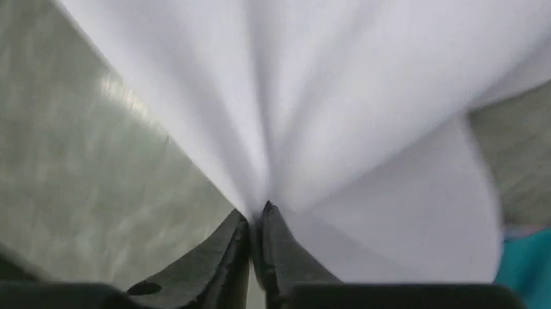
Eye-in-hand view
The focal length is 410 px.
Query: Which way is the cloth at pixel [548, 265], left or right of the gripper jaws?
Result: right
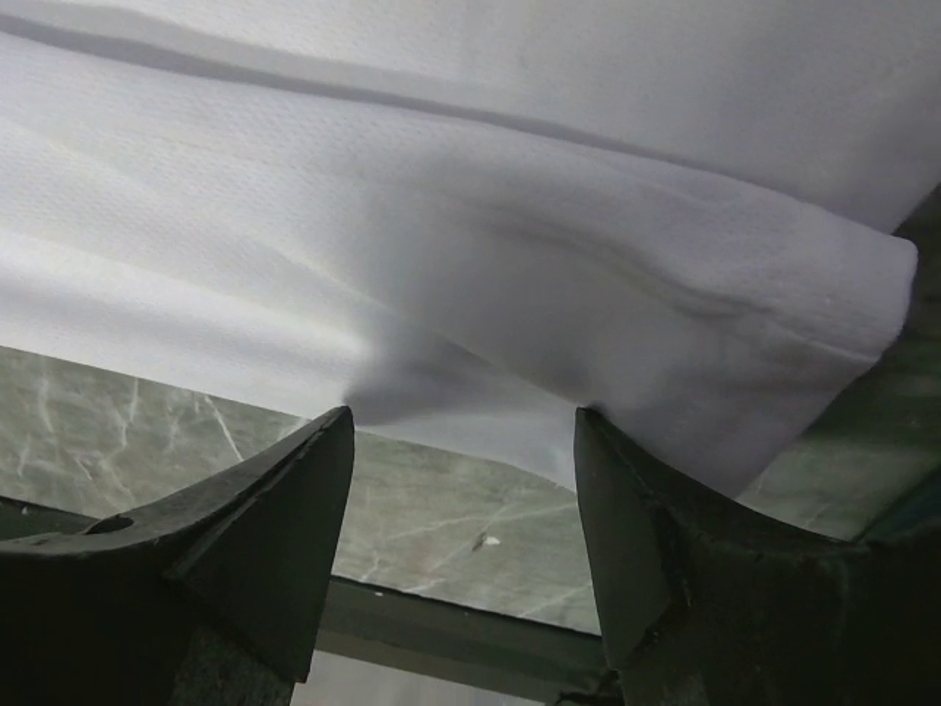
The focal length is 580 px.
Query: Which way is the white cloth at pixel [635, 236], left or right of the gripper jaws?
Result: right
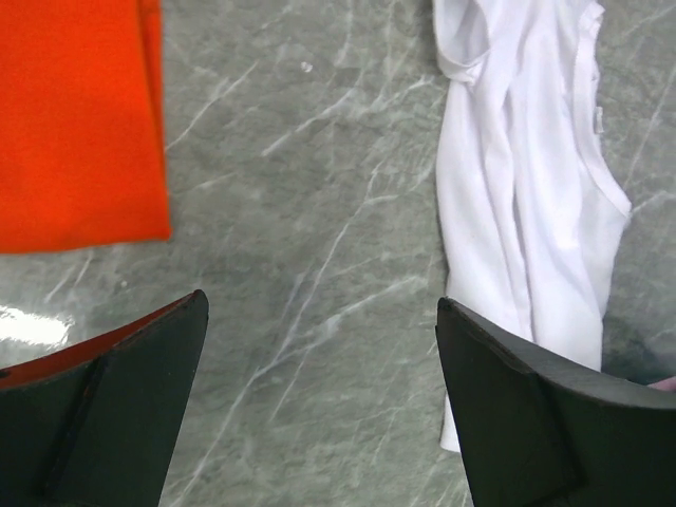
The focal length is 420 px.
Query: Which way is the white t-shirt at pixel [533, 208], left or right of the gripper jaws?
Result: right
